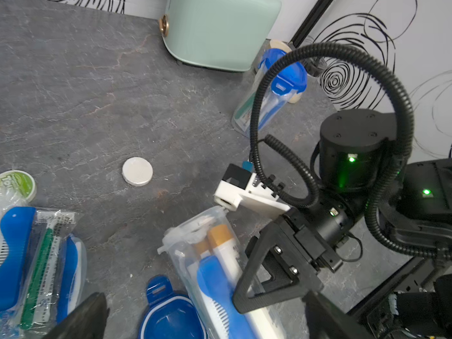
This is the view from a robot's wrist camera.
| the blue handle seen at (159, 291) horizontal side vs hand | Left |
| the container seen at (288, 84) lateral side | Right |
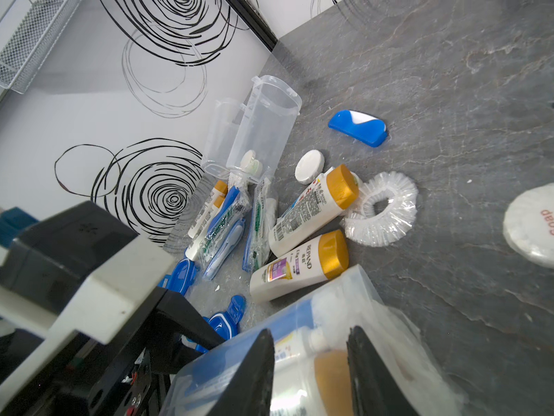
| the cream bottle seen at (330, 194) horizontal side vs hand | Right |
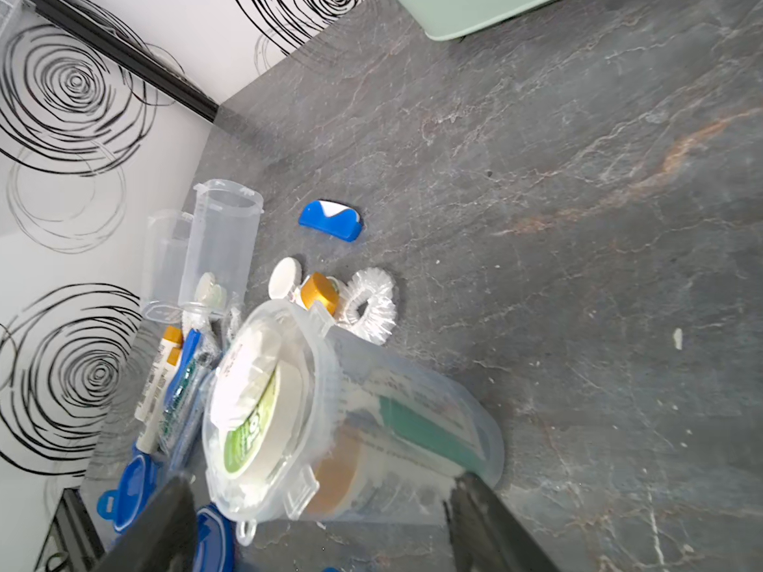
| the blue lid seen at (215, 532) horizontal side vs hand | Left |
